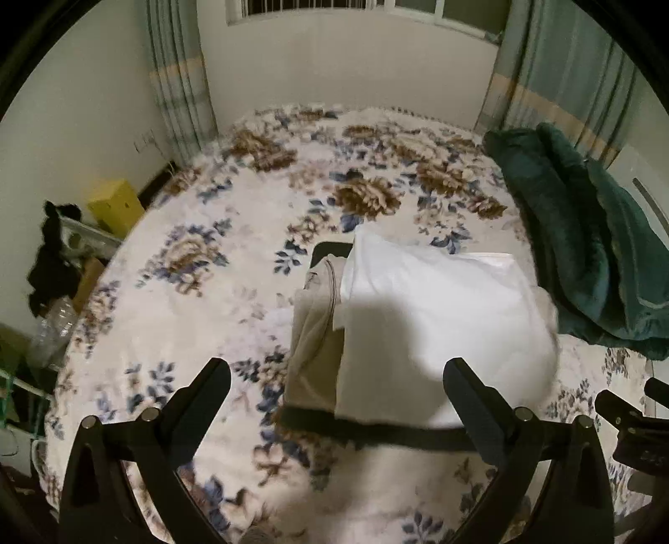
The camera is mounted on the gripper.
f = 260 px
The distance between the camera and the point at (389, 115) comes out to 0.863 meters.
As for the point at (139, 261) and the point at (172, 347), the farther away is the point at (139, 261).
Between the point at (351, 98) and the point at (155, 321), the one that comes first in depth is the point at (155, 321).
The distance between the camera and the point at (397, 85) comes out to 0.944 meters.
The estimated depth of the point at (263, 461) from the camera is 0.282 meters.
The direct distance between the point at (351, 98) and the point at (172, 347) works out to 1.308 meters.
